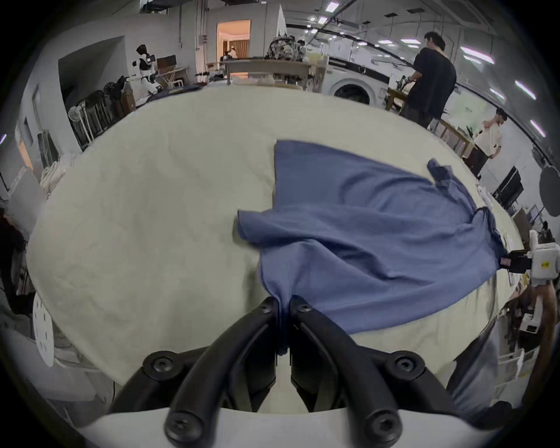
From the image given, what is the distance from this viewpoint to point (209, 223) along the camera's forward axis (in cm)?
17.9

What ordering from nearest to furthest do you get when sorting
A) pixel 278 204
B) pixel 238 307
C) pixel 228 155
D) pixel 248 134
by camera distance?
1. pixel 238 307
2. pixel 278 204
3. pixel 228 155
4. pixel 248 134

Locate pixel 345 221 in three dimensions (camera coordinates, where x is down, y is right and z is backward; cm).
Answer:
(-0.3, 7.9, -19.0)

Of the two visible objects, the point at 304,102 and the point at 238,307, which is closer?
the point at 238,307

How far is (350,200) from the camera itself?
0.226 metres

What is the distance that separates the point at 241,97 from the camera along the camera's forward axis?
499 mm

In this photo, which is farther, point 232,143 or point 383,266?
point 232,143

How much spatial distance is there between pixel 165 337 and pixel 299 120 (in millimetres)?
507

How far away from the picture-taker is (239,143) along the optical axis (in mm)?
278

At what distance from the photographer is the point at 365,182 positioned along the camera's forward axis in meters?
0.245

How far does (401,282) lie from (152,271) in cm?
28.8

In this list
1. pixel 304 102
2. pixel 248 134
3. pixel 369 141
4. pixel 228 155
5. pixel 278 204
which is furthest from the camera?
pixel 304 102

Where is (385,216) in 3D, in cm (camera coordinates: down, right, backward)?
(-1.0, 14.2, -19.7)

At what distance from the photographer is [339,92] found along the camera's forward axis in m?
1.089

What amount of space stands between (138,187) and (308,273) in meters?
0.274

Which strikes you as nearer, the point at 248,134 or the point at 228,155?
the point at 228,155

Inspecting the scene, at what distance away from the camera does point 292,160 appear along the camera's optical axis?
0.258 meters

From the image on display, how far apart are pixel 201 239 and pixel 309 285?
122 mm

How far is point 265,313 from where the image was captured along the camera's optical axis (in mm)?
91

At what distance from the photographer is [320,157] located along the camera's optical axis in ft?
0.892

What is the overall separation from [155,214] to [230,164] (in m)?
0.132

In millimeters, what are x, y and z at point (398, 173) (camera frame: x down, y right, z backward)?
(-107, 248, -281)

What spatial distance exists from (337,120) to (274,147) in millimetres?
311
